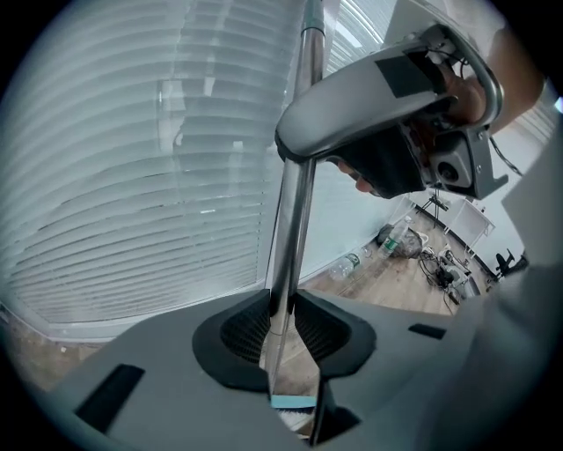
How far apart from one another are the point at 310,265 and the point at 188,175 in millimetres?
532

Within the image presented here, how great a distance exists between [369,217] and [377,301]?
0.441 meters

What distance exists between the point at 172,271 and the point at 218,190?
0.656ft

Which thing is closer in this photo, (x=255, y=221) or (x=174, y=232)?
(x=174, y=232)

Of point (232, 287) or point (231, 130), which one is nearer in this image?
point (231, 130)

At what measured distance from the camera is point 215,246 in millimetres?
247

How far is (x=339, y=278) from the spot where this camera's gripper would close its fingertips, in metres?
0.626

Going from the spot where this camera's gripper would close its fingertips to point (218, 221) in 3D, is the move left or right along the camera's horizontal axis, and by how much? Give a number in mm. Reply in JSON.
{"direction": "left", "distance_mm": 122}

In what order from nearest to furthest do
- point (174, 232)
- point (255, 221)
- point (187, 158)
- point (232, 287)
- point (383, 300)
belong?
point (187, 158) < point (174, 232) < point (255, 221) < point (232, 287) < point (383, 300)

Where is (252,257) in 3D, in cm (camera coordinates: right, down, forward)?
(-7.8, 8.2, 32.4)

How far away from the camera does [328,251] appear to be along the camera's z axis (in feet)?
1.888

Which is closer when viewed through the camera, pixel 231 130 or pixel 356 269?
pixel 231 130

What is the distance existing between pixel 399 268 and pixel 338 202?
2.823 feet

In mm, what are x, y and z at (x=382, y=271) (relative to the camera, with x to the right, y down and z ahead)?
(635, 299, 709)

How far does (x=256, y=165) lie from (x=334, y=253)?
0.587 m

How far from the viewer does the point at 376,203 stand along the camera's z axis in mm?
581

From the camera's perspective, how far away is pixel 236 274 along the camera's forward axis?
1.098ft

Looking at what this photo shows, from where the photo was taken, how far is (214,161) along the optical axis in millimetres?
163

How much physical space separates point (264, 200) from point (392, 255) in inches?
42.29

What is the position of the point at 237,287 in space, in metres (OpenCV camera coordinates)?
(-0.142, 0.194, 0.378)

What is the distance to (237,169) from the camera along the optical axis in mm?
187

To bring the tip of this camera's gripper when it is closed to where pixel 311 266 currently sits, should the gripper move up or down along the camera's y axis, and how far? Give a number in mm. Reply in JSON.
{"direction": "down", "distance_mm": 132}

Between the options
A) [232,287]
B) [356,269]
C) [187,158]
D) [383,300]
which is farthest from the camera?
[356,269]

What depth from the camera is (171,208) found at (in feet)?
0.541

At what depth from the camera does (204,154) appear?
151 millimetres

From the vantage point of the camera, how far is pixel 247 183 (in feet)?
0.688

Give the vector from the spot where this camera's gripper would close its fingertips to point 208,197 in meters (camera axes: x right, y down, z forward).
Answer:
(-0.123, -0.096, 0.079)
